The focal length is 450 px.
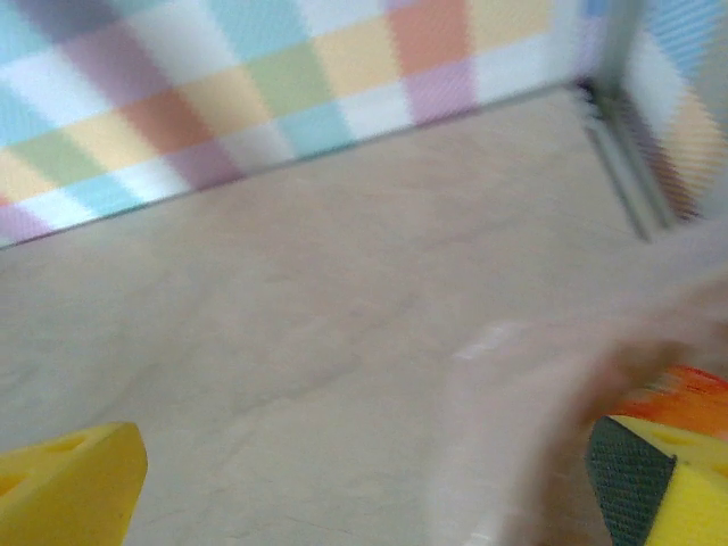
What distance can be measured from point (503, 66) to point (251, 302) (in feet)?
1.42

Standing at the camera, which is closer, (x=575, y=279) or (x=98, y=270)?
(x=575, y=279)

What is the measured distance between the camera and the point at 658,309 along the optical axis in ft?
0.48

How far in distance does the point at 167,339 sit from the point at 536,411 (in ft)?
1.74

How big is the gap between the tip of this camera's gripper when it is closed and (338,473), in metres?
0.39

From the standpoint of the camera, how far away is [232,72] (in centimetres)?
52.6

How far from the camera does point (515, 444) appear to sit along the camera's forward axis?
14.3cm

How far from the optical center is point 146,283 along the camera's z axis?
63.2 cm

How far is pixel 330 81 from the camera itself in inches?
21.70

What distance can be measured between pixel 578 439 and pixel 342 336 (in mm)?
373

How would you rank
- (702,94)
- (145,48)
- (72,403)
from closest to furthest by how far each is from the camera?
(702,94) < (145,48) < (72,403)

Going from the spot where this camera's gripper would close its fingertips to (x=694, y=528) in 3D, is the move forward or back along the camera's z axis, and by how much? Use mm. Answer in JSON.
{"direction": "back", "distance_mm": 28}

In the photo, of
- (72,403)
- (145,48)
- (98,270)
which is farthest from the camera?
(98,270)

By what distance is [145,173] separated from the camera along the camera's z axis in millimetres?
653

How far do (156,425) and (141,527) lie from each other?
0.345 ft

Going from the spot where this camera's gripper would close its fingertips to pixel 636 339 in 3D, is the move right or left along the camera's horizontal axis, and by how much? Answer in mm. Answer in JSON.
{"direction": "right", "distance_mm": 92}

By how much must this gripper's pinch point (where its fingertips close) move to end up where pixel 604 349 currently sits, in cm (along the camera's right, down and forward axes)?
(8.1, -1.0, 5.6)

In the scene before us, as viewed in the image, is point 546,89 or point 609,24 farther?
point 546,89

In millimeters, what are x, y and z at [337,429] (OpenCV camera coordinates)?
(-22, 161, 464)

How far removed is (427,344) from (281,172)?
341mm

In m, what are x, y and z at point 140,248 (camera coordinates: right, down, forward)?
(-0.327, -0.039, 0.667)

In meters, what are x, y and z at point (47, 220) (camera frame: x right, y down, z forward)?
(-0.505, -0.088, 0.718)

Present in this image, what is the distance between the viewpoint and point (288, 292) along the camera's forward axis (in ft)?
1.83

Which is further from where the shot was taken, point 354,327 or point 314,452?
point 354,327

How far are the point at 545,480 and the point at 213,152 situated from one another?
0.61 m

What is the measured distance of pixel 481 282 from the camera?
0.49m

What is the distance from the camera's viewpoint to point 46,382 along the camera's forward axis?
0.60 meters
